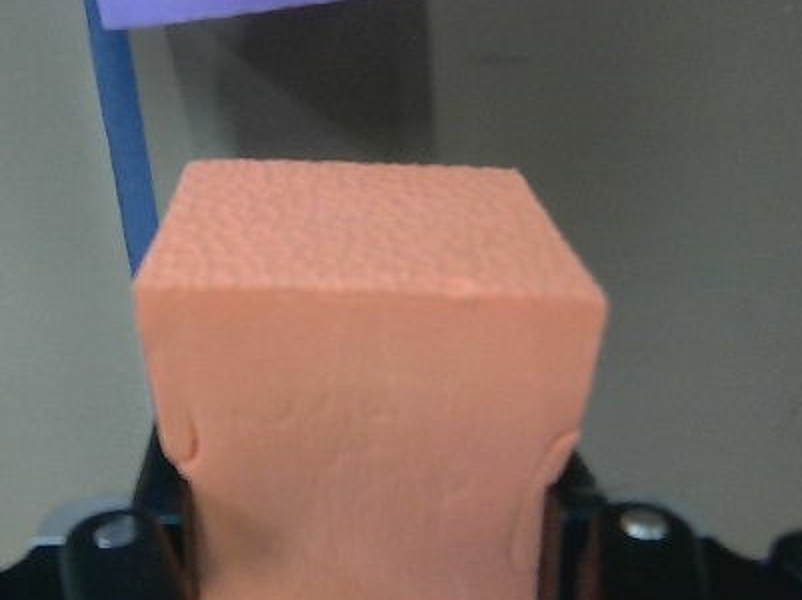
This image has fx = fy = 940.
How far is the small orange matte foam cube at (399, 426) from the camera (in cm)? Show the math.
Actual size ≈ 5.6 cm
Endpoints: (159, 426), (579, 426)
Apparent size = 579 - 159 = 420 px
Depth = focal length · actual size / apparent size = 940 · 5.6 / 420 = 12.5 cm
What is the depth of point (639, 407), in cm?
26.0
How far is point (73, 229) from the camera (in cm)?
25.2
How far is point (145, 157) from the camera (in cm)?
24.4
